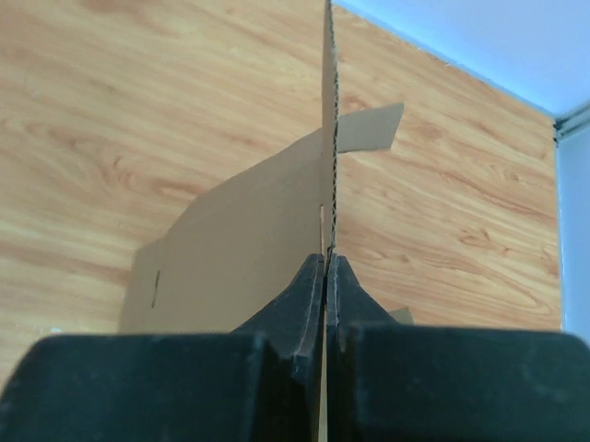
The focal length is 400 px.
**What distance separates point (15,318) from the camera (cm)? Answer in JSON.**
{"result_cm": 32.8}

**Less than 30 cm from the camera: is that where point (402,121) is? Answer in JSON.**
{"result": false}

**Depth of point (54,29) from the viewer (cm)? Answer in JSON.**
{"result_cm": 40.8}

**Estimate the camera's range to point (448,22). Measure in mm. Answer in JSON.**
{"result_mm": 560}

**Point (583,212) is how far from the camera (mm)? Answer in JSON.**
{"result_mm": 606}

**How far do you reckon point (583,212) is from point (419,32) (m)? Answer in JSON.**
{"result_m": 0.391}

